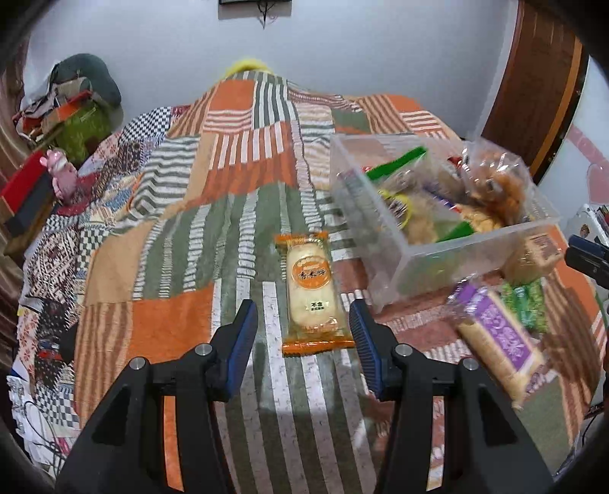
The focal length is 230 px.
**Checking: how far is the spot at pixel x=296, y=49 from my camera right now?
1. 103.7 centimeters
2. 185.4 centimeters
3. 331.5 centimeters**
1

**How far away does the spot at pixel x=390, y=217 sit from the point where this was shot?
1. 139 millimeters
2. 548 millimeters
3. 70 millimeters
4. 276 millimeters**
1

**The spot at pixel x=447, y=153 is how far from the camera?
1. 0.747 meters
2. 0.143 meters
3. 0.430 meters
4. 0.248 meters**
4

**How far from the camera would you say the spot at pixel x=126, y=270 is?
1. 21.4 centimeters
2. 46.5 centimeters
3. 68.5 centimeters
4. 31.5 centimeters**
1

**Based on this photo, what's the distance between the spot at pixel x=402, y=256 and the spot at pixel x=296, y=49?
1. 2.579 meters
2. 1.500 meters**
2

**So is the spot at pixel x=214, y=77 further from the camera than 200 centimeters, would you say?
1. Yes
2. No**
2

